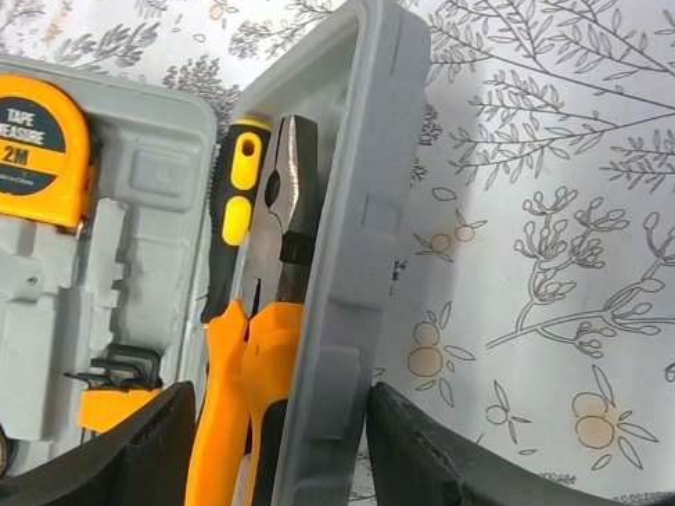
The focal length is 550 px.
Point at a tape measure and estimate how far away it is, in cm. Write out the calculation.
Pixel: (20, 149)
Edges: (5, 214), (35, 79)
Span in the image = √((35 − 5)² + (214 − 79)²) = 138 px
Real span ≈ 5.7 cm
Depth = focal length × real span ÷ span in the image = 550 × 5.7 ÷ 138 = 22.7 cm
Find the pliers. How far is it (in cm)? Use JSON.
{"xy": [254, 337], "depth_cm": 15.2}
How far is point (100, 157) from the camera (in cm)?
23.8
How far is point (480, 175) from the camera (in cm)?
18.9
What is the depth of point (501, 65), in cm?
18.6
